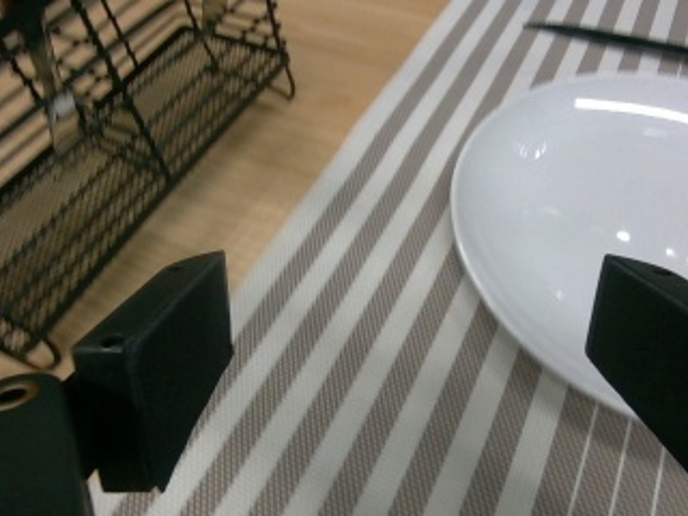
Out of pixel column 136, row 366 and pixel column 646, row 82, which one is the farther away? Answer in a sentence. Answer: Comparing pixel column 136, row 366 with pixel column 646, row 82, the object at greater depth is pixel column 646, row 82.
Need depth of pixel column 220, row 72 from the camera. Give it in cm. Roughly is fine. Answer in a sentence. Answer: Seen from the camera, pixel column 220, row 72 lies at a depth of 32 centimetres.
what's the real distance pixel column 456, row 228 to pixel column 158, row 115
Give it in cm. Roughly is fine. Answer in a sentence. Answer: Taking depth into account, pixel column 456, row 228 and pixel column 158, row 115 are 21 centimetres apart.
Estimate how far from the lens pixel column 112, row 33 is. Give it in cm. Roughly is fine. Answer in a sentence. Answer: Looking through the camera, pixel column 112, row 33 is about 36 centimetres away.
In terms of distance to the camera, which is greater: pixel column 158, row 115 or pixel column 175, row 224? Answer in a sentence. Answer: Measured from the camera, the farther of pixel column 158, row 115 and pixel column 175, row 224 is pixel column 158, row 115.
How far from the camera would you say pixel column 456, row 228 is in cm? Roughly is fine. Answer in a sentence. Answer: From the lens, pixel column 456, row 228 is about 21 centimetres away.
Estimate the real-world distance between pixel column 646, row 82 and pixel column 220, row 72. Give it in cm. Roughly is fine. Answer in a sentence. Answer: Measured in 3D, the distance from pixel column 646, row 82 to pixel column 220, row 72 is 26 centimetres.
